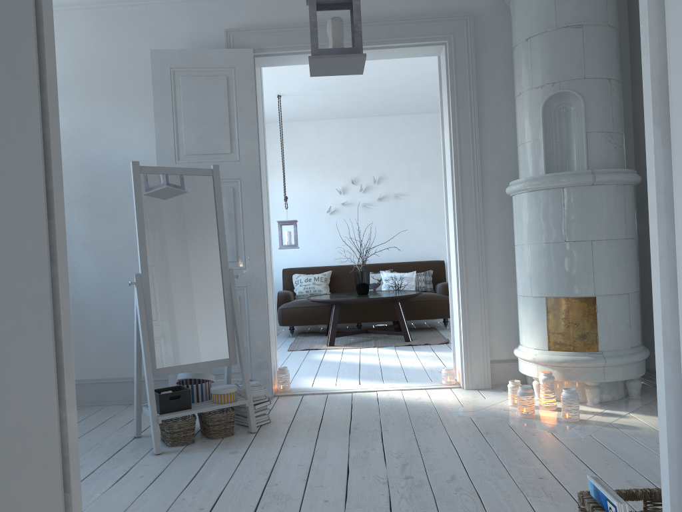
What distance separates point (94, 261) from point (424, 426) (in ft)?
8.20

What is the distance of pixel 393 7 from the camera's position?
13.1 ft

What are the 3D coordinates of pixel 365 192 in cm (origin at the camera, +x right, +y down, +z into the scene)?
(33, -101, 798)

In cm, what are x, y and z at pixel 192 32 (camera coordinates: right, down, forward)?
(-101, -160, 403)

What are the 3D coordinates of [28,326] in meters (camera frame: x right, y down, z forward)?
(-0.60, 0.12, 1.14)

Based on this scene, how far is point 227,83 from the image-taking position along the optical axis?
3.92 m

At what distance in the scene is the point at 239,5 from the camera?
158 inches

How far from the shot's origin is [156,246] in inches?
124

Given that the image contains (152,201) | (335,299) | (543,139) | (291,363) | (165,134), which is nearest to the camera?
(152,201)

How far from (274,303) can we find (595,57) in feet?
8.54

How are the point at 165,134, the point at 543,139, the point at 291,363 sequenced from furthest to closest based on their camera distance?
the point at 291,363, the point at 165,134, the point at 543,139

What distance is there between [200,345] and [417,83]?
4.44m

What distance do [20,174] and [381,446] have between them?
7.15ft

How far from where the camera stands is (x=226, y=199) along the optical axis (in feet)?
12.9

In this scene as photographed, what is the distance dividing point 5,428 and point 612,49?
3577mm

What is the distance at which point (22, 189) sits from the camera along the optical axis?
3.76ft

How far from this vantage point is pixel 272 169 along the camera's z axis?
26.3 feet

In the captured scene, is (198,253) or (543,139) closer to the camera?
(198,253)

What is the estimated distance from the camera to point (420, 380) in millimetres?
4331

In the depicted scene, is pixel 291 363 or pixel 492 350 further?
pixel 291 363

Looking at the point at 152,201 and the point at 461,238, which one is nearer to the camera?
the point at 152,201

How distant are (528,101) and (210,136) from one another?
202cm

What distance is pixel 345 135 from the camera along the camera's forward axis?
7.98 m
